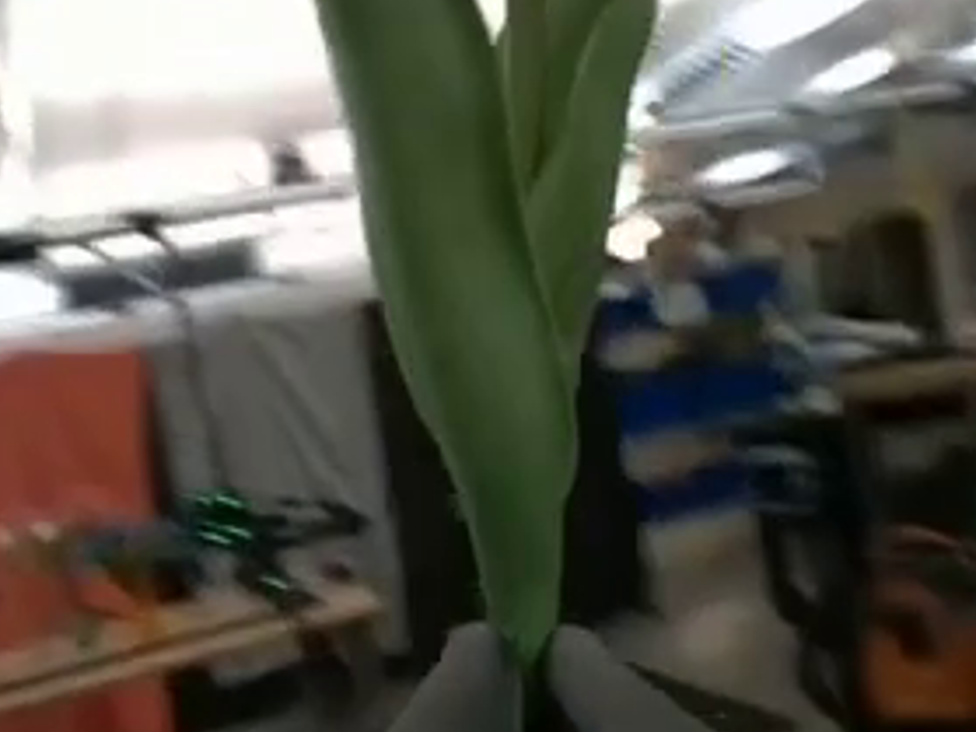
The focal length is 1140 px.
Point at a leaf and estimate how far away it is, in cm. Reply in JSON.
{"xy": [397, 12], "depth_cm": 9.6}
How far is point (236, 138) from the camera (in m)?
3.940
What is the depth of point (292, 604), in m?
2.538
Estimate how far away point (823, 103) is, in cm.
467.6
